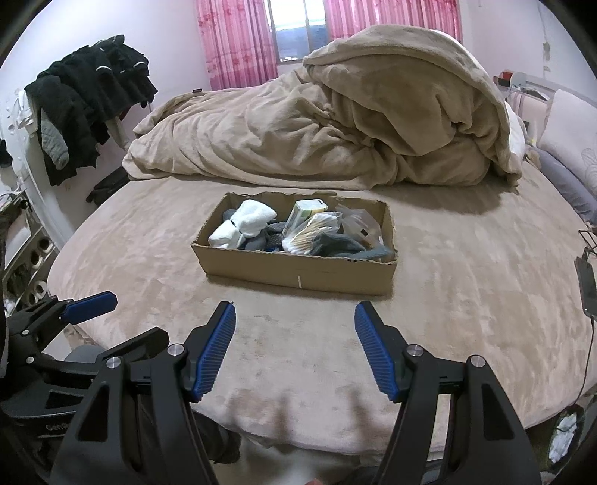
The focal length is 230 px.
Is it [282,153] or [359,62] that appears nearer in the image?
[359,62]

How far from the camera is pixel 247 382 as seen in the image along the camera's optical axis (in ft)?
0.712

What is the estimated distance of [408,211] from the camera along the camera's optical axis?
398mm

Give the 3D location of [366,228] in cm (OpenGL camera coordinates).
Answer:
(8.8, 2.0, -27.3)

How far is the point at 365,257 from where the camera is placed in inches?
9.43

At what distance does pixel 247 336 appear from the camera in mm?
257

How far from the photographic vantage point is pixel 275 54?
207.1 cm

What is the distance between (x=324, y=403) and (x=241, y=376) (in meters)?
0.096

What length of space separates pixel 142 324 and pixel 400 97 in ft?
1.765

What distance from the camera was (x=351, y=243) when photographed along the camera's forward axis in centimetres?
25.9

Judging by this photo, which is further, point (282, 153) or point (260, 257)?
point (282, 153)

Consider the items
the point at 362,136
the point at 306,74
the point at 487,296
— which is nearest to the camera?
the point at 487,296

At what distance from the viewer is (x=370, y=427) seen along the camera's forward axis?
6.55 inches

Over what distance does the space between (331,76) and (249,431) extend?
574mm

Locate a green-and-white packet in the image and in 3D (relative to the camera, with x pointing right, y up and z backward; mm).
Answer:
[306, 211], at (15, 44, -301)

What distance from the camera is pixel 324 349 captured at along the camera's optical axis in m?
0.237

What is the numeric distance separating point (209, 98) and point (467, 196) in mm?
961

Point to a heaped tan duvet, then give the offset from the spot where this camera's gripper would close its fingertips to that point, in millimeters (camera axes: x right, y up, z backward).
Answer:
(336, 123), offset (89, 302, -320)

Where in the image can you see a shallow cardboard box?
(299, 267)

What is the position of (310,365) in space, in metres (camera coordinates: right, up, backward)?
(0.017, -0.131, -0.226)
